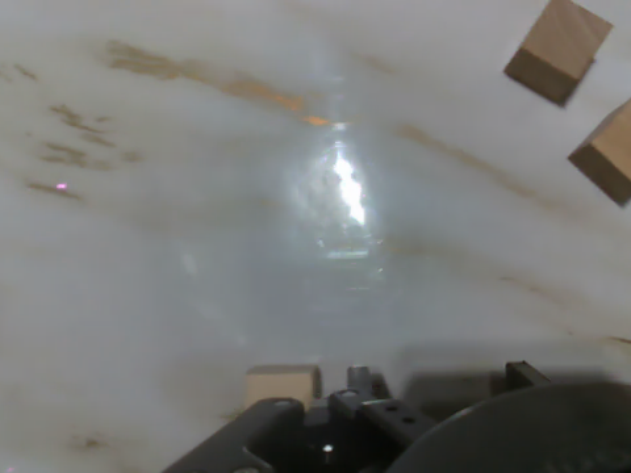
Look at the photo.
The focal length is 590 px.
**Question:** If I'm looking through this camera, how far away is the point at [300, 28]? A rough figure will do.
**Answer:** It's 30 centimetres away.

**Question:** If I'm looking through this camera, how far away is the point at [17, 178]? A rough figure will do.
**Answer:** It's 30 centimetres away.

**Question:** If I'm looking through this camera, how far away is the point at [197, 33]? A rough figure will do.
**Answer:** It's 30 centimetres away.

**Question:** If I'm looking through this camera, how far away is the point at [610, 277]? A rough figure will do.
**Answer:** It's 27 centimetres away.

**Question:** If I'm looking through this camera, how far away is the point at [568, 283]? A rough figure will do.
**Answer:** It's 27 centimetres away.

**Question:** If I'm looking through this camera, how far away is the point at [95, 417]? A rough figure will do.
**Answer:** It's 29 centimetres away.

